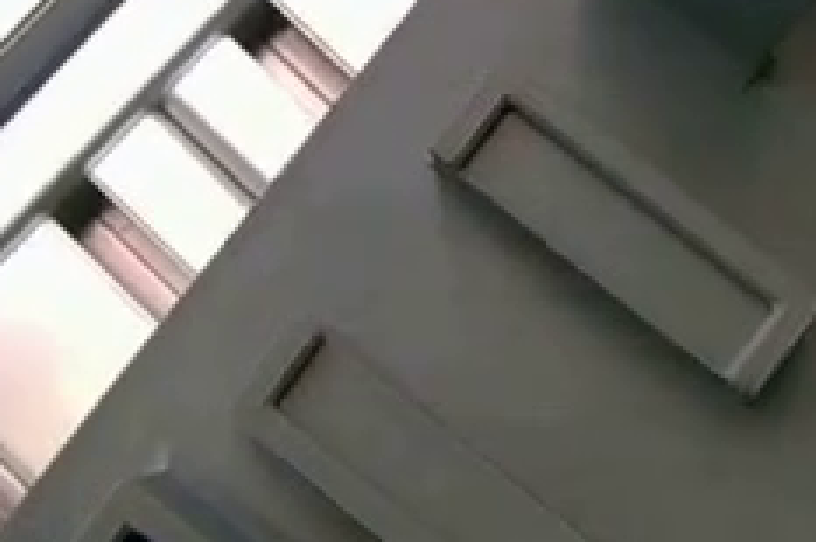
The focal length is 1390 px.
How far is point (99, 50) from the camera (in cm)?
21.8
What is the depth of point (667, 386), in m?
0.205
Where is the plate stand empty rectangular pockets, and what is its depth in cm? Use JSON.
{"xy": [625, 236], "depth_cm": 19.7}
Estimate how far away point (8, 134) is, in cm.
21.7
